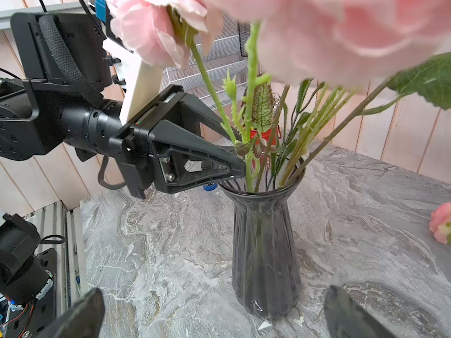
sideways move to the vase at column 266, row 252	right by 6.0 cm
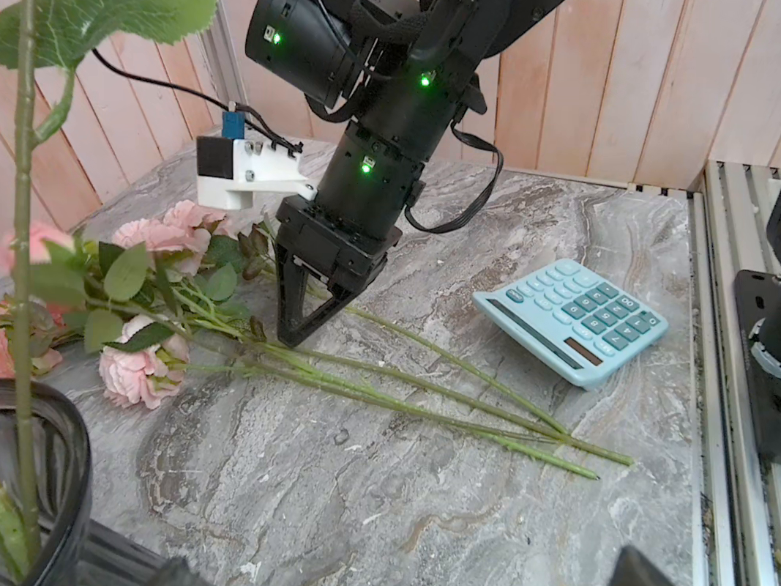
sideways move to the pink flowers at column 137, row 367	left by 21.3 cm
